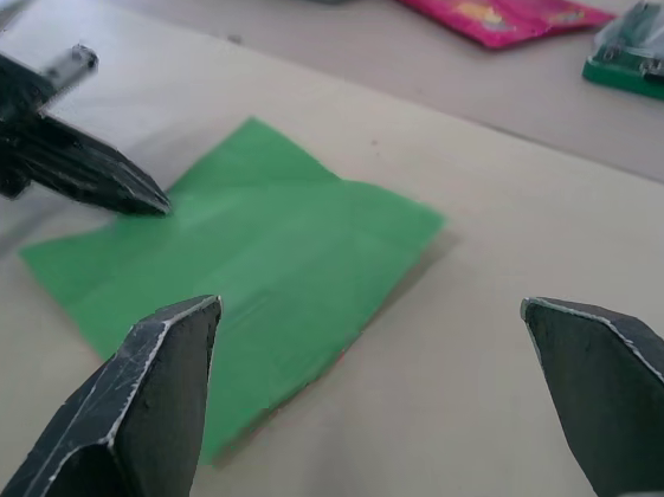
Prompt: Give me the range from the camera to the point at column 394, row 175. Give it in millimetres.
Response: approximately 256 mm

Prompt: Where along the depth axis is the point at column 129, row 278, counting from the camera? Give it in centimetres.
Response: approximately 21.0 cm

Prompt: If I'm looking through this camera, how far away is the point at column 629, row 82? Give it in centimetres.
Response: approximately 32.6 cm

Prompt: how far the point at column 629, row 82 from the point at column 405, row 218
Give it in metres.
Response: approximately 0.229 m

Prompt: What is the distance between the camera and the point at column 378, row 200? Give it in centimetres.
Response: approximately 23.8 cm

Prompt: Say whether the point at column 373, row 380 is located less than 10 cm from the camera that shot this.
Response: no

